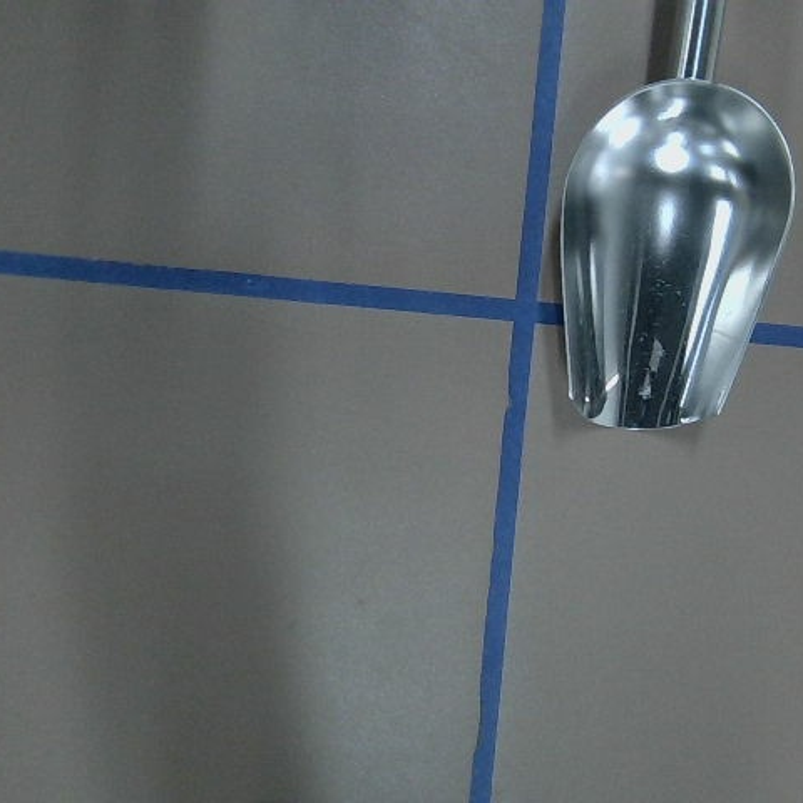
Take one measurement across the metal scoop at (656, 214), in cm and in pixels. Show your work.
True size ≈ 9.5 cm
Edge pixels: (561, 214), (792, 214)
Size in the image = 792 - 561 = 231 px
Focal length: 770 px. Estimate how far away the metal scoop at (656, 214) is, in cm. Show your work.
Distance from the camera = focal length · true size / size in the image = 770 · 9.5 / 231 = 31.7 cm
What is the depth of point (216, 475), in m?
0.342
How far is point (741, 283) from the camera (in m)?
0.324
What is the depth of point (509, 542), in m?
0.357
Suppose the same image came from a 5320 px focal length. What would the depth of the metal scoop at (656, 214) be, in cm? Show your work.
Distance from the camera = focal length · true size / size in the image = 5320 · 9.5 / 231 = 218.8 cm
